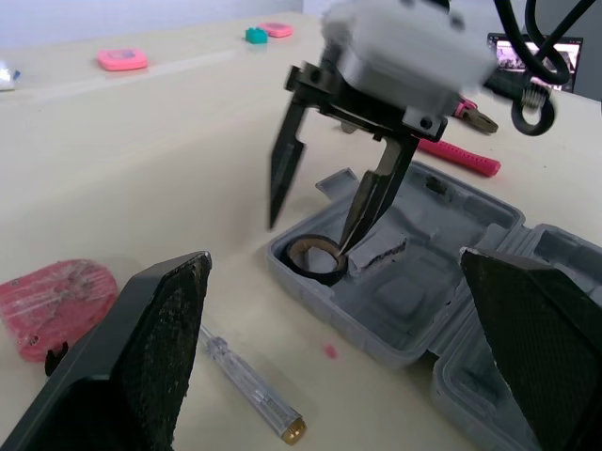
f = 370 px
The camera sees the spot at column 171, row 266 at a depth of 3.2 in.
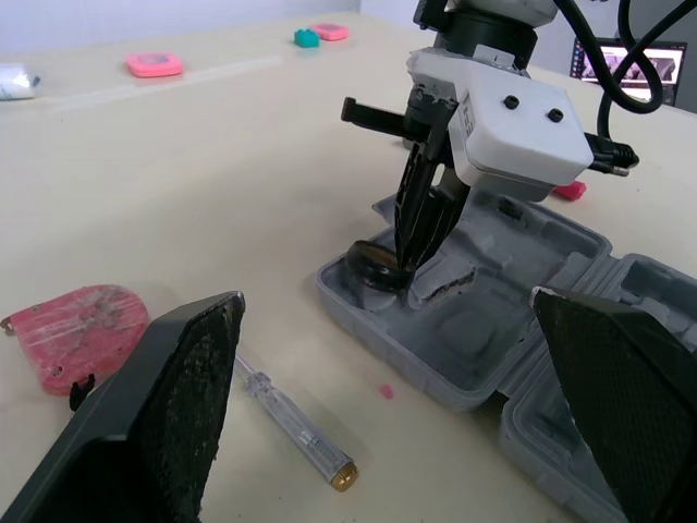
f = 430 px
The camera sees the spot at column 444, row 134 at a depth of 7.9 in.
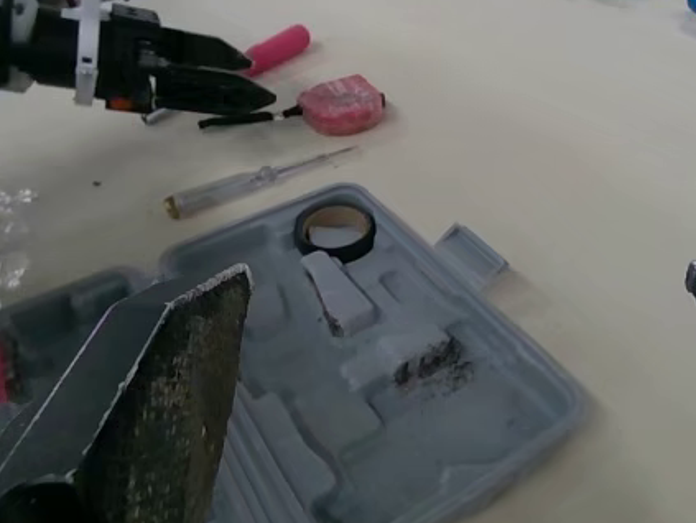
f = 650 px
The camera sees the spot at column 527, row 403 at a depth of 10.1 in.
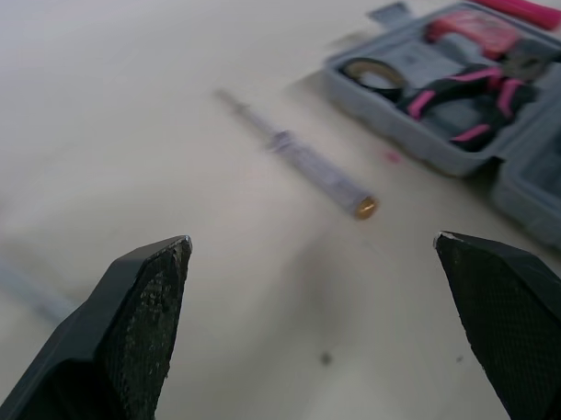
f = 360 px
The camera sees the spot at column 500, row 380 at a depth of 2.9 in.
